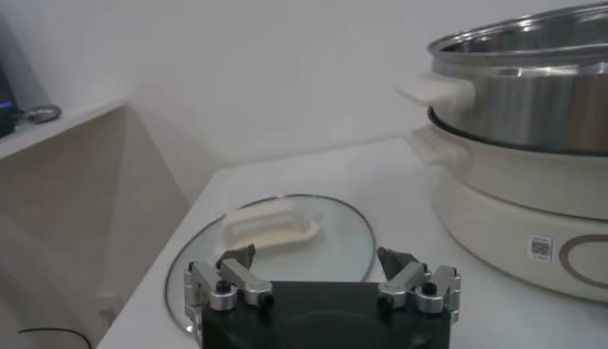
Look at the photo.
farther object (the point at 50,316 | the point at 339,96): The point at 50,316
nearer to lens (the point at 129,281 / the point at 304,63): The point at 304,63
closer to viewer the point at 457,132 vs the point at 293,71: The point at 457,132
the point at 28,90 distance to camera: 0.70 m
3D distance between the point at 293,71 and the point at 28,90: 0.60 m
